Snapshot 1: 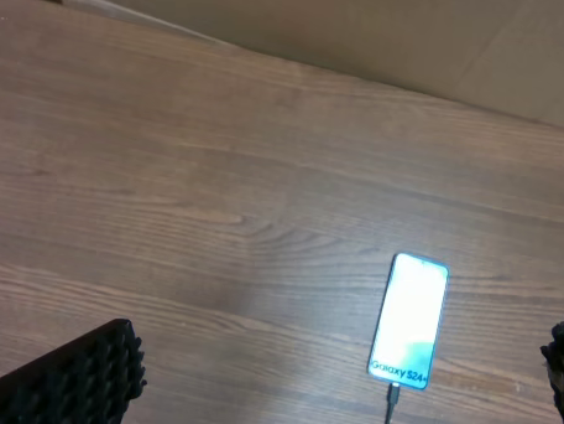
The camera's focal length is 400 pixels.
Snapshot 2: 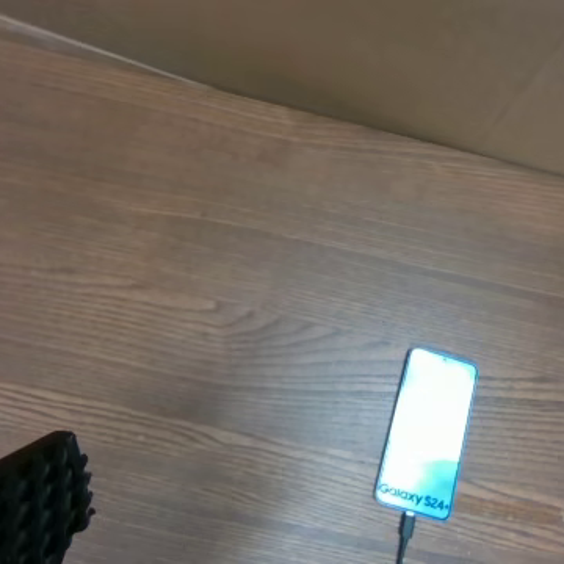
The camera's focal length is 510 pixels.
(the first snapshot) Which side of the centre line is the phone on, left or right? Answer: right
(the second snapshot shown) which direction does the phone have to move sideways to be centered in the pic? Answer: left
